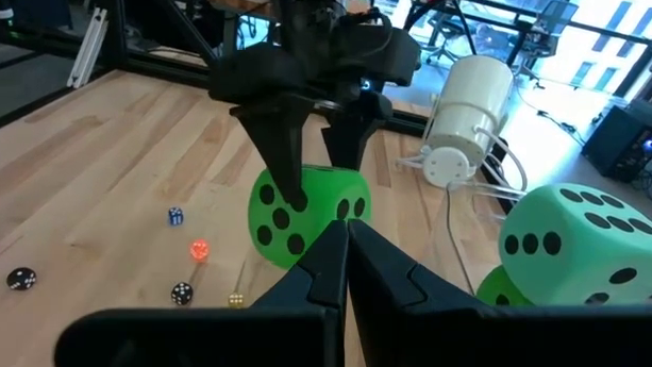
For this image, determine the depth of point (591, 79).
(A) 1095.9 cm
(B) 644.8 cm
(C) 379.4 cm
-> (C) 379.4 cm
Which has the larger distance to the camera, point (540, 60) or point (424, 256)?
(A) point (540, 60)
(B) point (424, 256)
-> (A) point (540, 60)
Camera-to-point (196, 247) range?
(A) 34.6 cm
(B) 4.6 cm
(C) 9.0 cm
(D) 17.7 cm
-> (A) 34.6 cm
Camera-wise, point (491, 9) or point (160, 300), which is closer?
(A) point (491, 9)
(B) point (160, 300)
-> (B) point (160, 300)
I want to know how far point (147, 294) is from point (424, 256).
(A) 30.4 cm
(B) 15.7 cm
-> (A) 30.4 cm
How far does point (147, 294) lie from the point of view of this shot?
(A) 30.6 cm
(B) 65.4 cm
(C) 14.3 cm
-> (A) 30.6 cm
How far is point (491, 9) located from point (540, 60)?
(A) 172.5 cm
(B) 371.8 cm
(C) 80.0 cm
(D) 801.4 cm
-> (C) 80.0 cm
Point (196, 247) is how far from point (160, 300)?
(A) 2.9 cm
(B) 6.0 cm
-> (B) 6.0 cm
